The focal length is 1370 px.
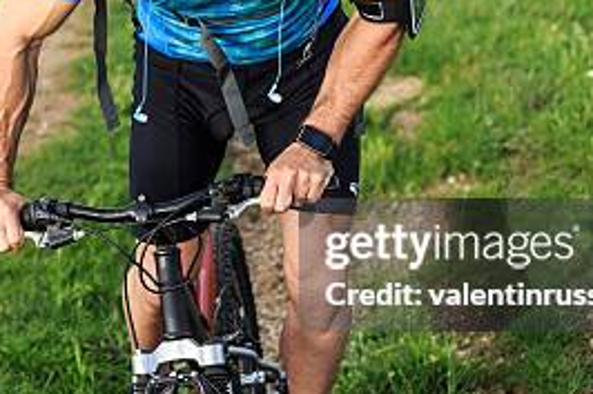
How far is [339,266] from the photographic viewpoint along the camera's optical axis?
4.88m

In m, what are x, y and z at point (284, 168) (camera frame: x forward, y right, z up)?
(3.96, -0.04, 0.08)

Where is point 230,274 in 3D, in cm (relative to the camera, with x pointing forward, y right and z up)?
(521, -25, -30)

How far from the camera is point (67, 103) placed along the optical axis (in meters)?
10.3

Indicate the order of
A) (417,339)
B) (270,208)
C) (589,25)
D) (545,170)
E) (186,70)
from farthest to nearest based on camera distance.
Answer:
(589,25), (545,170), (417,339), (186,70), (270,208)

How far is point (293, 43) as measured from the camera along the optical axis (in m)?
4.70

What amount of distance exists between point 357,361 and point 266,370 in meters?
1.51

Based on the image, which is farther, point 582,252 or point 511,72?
point 511,72

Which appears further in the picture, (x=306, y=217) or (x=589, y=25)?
(x=589, y=25)

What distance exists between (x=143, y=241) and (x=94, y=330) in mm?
2629

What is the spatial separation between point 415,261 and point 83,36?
5.35m

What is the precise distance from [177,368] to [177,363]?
13mm

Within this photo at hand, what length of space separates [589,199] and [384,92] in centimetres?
277

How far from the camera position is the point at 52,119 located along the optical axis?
32.8 ft

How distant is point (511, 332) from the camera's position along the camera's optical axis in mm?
6362

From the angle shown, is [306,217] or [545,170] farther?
[545,170]

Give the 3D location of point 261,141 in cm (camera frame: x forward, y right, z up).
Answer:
(486, -12, 20)

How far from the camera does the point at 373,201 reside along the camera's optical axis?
7850mm

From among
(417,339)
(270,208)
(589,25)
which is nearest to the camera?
(270,208)

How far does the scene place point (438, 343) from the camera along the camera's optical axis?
6.42 m

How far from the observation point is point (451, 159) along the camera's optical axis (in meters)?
8.07

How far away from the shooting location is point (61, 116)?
10.0m

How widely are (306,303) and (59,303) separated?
94.9 inches
